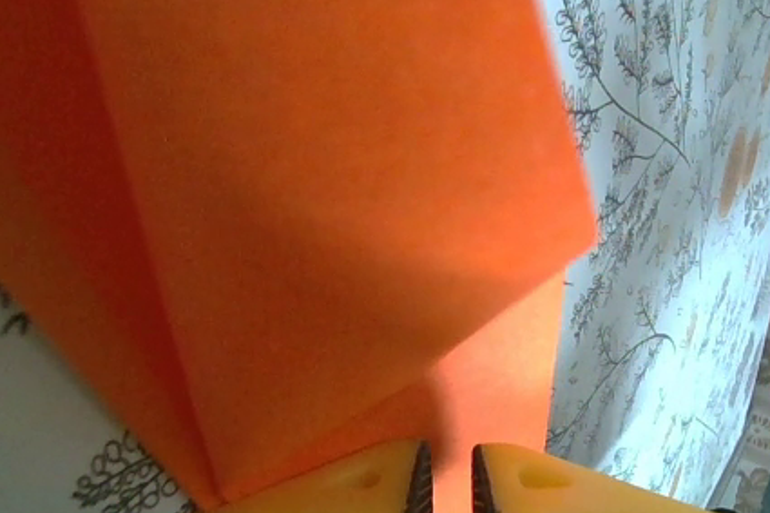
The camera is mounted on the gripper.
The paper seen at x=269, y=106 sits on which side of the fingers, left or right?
left
